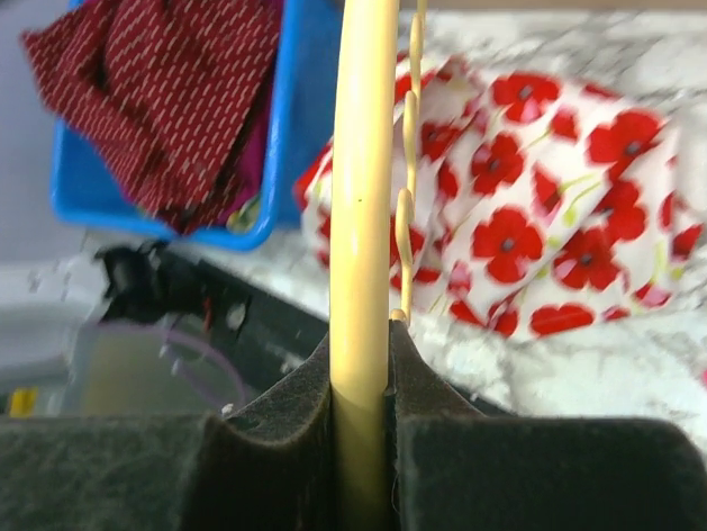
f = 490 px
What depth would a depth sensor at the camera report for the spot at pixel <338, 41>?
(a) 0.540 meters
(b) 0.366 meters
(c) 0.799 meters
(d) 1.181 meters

a

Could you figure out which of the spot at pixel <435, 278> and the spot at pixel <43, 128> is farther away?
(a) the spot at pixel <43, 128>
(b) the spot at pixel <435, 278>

a

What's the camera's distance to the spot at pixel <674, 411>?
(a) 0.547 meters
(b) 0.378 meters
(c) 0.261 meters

b

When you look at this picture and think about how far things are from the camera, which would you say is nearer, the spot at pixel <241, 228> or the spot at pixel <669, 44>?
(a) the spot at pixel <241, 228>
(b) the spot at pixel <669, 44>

b

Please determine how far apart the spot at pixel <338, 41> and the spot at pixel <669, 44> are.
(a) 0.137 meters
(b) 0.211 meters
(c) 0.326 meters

c

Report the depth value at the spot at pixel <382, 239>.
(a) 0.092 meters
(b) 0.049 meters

a

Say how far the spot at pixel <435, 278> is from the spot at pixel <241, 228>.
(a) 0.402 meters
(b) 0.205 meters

b

